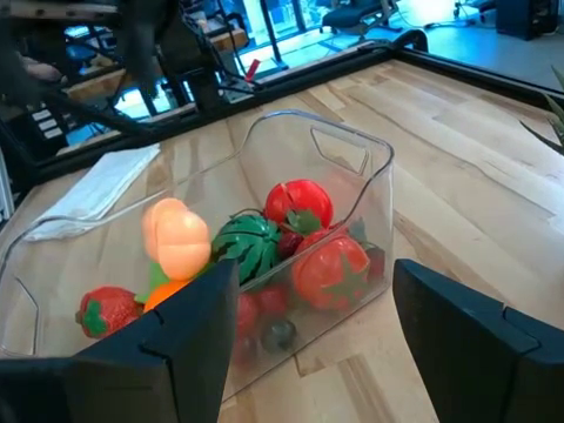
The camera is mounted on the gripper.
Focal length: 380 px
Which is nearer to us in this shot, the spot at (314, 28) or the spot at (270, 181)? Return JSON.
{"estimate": "spot at (270, 181)"}

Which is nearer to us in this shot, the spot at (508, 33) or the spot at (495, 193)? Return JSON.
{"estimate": "spot at (495, 193)"}

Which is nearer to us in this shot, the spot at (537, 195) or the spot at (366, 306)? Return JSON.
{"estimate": "spot at (366, 306)"}

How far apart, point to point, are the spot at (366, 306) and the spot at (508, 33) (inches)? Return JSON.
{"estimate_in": 159.7}

